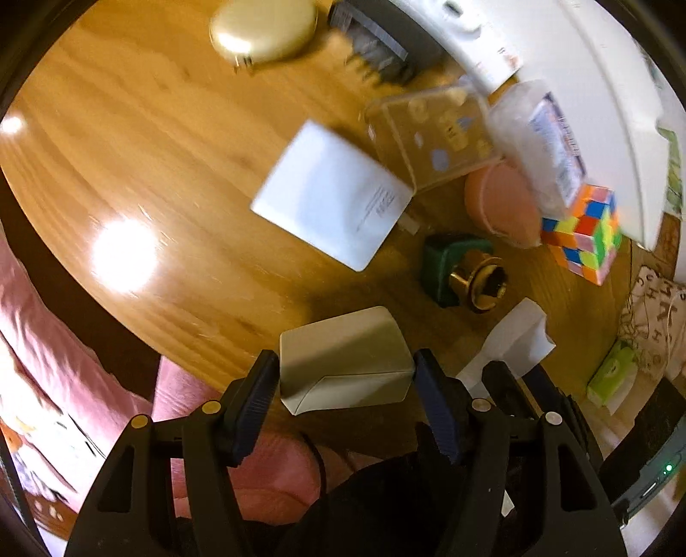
Please give distance of the small white block located at 343,360 from the surface at 291,268. Answer: About 5.5 centimeters
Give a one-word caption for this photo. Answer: Gripping
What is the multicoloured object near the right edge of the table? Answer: a puzzle cube
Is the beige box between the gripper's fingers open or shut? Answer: The beige box is shut.
How far is the small white block located at 343,360 from where the picture was taken? Answer: About 10.5 centimeters
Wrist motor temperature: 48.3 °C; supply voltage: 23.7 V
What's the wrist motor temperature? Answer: The wrist motor temperature is 48.3 °C.
